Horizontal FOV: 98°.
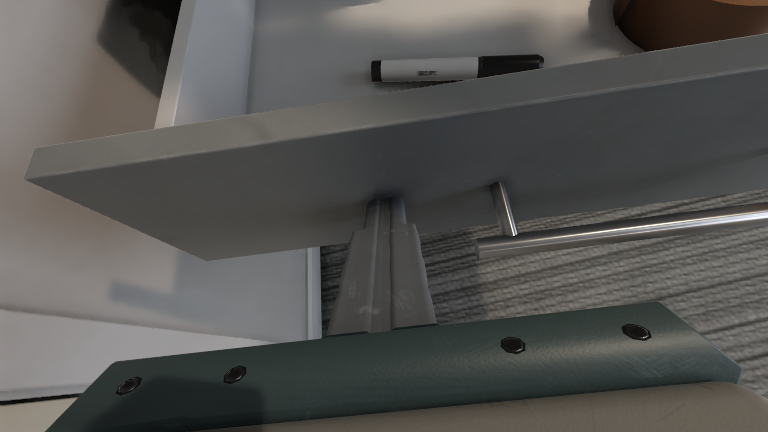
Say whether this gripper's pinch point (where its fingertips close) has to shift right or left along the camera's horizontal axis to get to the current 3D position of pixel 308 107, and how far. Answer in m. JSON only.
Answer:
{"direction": "left", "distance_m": 0.036}

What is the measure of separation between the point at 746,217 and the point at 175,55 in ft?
1.12

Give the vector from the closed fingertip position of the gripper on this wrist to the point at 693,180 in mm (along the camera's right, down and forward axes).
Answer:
(203, -24, 16)

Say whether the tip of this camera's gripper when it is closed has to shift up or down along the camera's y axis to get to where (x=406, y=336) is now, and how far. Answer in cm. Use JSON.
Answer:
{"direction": "down", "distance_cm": 2.7}

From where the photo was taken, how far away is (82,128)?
31.9 cm

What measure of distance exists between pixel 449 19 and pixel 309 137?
24.1 centimetres

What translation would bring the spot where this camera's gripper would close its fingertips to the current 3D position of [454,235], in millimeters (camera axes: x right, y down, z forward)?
(211, 59, 813)

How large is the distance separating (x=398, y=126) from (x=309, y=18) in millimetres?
260

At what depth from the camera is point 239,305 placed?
1.833 ft

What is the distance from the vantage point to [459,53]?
0.965ft

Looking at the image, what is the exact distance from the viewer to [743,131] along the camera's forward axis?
0.17 m

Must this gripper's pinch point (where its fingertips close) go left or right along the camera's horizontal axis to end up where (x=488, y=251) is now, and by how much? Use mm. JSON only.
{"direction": "right", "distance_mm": 54}

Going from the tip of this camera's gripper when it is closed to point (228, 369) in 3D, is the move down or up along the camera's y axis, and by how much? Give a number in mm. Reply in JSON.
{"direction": "down", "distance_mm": 33}

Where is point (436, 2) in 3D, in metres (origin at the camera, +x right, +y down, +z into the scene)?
(0.050, -0.204, 0.322)

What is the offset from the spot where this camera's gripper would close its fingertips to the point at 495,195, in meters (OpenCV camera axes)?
(0.063, -0.012, -0.012)

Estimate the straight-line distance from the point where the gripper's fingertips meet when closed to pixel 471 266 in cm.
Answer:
82.4

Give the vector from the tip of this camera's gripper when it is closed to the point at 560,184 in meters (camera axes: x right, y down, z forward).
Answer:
(0.108, -0.020, 0.002)

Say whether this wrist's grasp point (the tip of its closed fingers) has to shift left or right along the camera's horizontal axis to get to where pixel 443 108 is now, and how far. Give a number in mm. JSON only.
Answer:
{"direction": "right", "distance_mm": 23}

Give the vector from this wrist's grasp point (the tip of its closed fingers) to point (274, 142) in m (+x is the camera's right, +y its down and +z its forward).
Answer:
(-0.049, -0.032, -0.063)

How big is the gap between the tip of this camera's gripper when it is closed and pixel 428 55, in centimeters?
17.1
